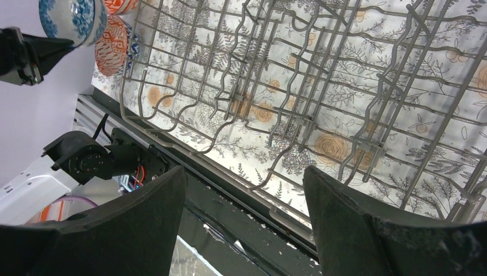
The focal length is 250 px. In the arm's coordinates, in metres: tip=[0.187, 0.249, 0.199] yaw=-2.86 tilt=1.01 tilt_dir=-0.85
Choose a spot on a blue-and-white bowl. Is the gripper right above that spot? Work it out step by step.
Blue-and-white bowl: pixel (73, 18)
Spot straight below the gripper: (332, 154)
Error right in the picture ≈ -0.366 m
Error up in the picture ≈ 0.214 m
Picture right, in the arm's axes = (cos(yaw), sin(yaw)) = (cos(-2.86), sin(-2.86)) = (-0.961, -0.278)
Picture up, in the arm's axes = (-sin(yaw), cos(yaw)) = (0.278, -0.961)
Move = error right * picture right + error up * picture up = -0.366 * (-0.961, -0.278) + 0.214 * (0.278, -0.961) = (0.411, -0.104) m
New position = tip + move = (0.187, 0.249) + (0.411, -0.104) = (0.598, 0.145) m
Length of the move = sqrt(0.411^2 + (-0.104)^2) = 0.424 m
Lined up (within 0.02 m)? 0.424 >= 0.02, so no
